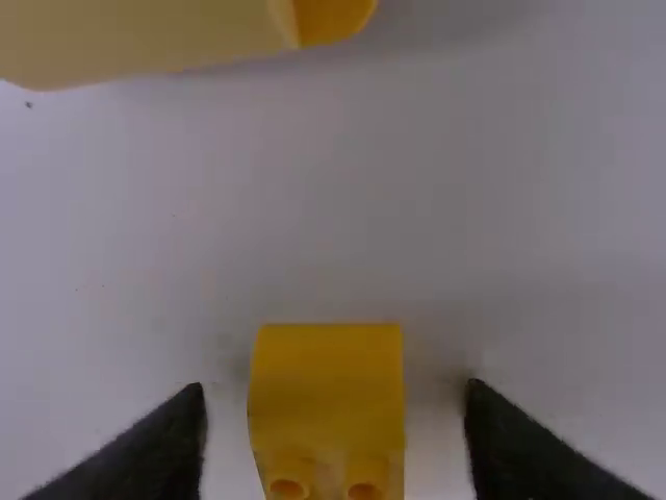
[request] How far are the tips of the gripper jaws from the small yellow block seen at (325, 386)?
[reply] Around 1.9 cm to the small yellow block seen at (325, 386).
